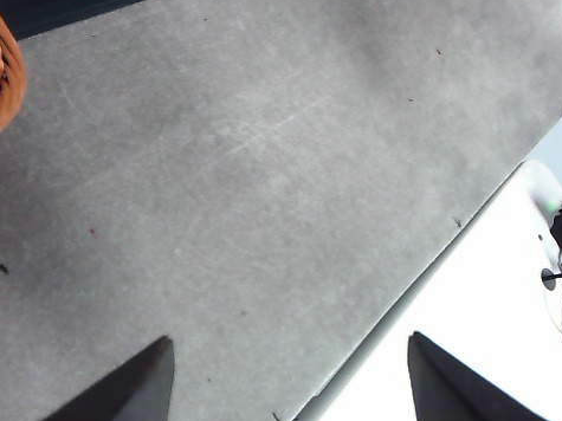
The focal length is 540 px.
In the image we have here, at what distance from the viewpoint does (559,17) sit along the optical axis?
631 millimetres

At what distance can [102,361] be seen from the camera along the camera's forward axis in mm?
257

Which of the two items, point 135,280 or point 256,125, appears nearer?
point 135,280

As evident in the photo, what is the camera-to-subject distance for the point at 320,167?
1.201 ft

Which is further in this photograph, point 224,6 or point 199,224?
point 224,6

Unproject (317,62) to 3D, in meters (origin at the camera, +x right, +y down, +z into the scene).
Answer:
(0.027, -0.109, 0.396)

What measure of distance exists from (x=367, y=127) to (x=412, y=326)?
5.91 inches

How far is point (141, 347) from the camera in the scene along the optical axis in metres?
0.269

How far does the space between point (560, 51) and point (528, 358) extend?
373mm

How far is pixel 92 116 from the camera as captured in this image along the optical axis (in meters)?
0.292

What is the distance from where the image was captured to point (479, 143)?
0.472m

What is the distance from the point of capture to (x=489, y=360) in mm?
391

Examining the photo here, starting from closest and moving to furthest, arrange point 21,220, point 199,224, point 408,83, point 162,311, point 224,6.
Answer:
point 21,220 < point 162,311 < point 199,224 < point 224,6 < point 408,83

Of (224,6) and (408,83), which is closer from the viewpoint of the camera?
(224,6)

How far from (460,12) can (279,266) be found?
1.130 ft

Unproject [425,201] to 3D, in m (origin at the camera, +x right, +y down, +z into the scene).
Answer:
(0.111, -0.007, 0.412)

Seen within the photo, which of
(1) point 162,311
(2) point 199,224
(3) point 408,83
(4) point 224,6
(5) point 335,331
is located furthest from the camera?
(3) point 408,83

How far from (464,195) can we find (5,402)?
13.87 inches

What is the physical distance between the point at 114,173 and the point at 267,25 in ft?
0.538

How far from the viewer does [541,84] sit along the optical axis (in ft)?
1.842

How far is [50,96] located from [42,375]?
0.458 ft

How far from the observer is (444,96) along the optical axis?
1.528ft

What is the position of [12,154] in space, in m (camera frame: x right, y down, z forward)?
(-0.130, -0.027, 0.265)
